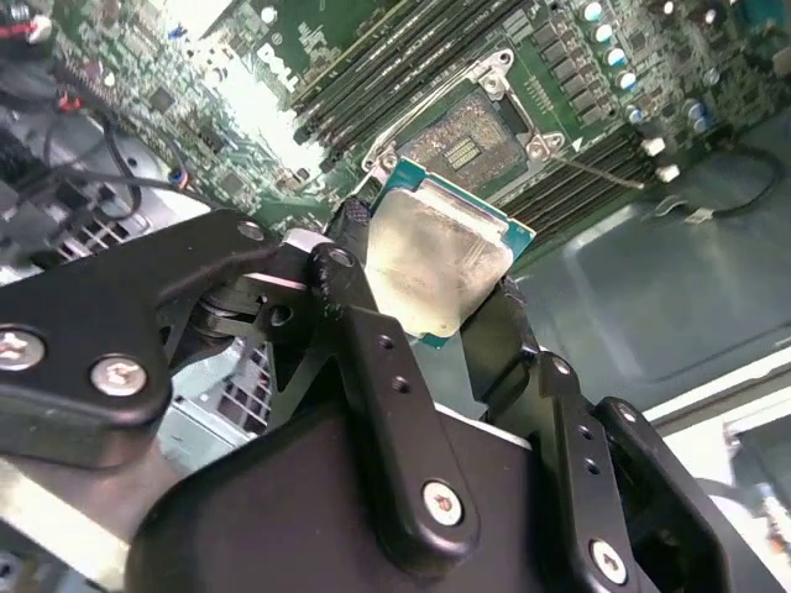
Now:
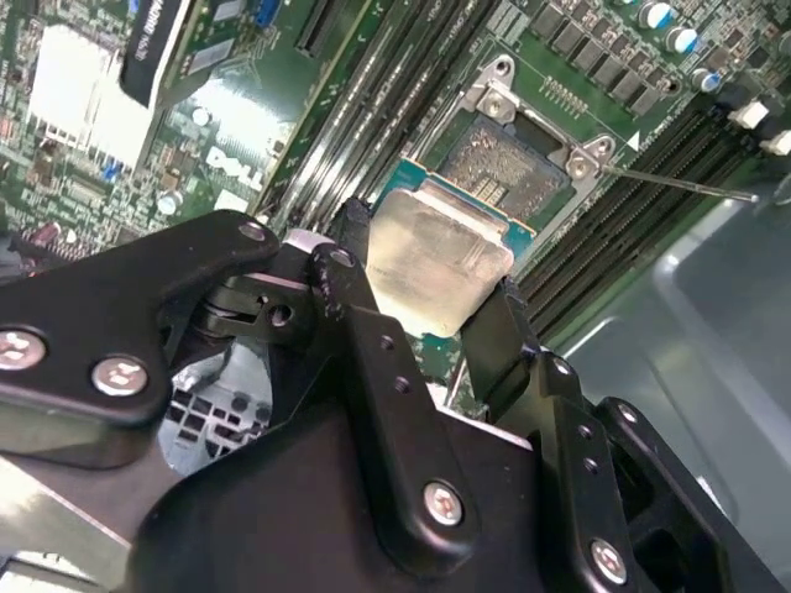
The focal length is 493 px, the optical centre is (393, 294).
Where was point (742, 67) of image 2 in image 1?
[657, 114]
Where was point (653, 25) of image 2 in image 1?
[610, 63]
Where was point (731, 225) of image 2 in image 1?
[625, 225]
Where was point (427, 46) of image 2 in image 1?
[457, 23]
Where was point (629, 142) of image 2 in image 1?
[573, 144]
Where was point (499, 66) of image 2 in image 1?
[503, 56]
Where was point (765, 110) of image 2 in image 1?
[664, 145]
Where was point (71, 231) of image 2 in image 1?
[111, 74]
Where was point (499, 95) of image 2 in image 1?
[497, 77]
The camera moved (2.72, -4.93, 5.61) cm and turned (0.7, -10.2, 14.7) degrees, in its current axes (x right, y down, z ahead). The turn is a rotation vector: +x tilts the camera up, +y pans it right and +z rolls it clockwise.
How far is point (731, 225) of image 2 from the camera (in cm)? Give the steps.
Same point in image 1: (625, 225)
Lens distortion: small
Corrected for the turn = (625, 225) rotated by (-0.7, 10.2, -14.7) degrees = (713, 150)
Parallax in y = 150 - 225 = -75 px
Pixels from centre = 150 - 294 = -144 px
Depth = (focal length * move down - pixels from centre * move ahead) / parallax = (493 * (-4.93) - (-144) * 5.61) / (-75) = (-2430.49 - (-807.84)) / (-75) = -1622.65 / (-75) = 21.6 cm
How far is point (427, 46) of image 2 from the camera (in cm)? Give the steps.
Same point in image 1: (457, 23)
Lens distortion: small
Corrected for the turn = (457, 23) rotated by (-0.7, 10.2, -14.7) degrees = (474, 5)
Parallax in x = 474 - 427 = 47 px
Pixels from centre = 474 - 393 = 81 px
Depth = (focal length * move right - pixels from centre * move ahead) / parallax = (493 * 2.72 - 81 * 5.61) / 47 = (1340.96 - 454.41) / 47 = 886.55 / 47 = 18.9 cm
